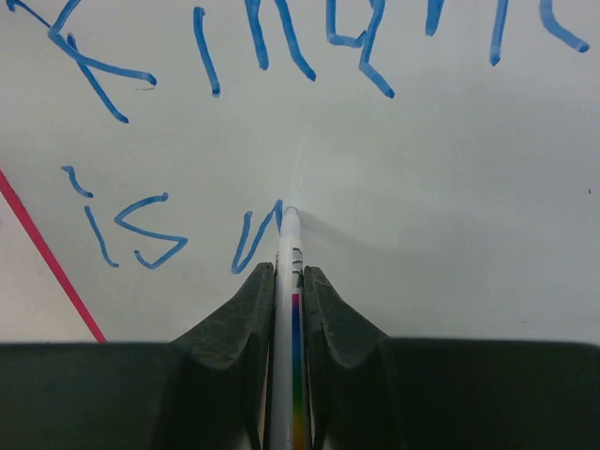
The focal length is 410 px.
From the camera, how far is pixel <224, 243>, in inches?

8.0 inches

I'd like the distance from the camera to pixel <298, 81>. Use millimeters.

154 millimeters

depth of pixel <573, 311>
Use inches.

8.4 inches

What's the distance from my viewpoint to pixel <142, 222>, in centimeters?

19.8 centimeters

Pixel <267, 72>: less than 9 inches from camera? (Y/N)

Y

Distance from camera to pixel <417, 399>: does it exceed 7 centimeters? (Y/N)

N

